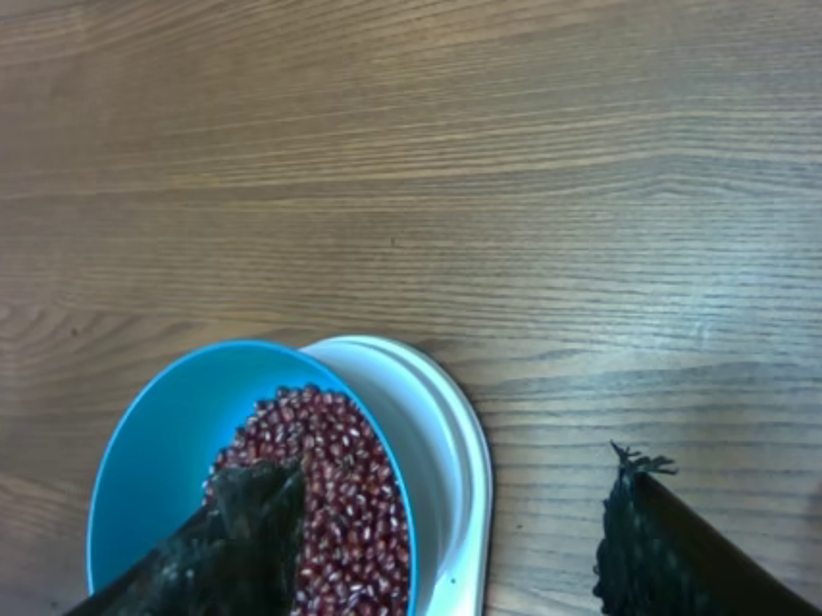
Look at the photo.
Measure how far the blue bowl located at <185, 414> is from the gripper's fingertips. [centimeters]
25.2
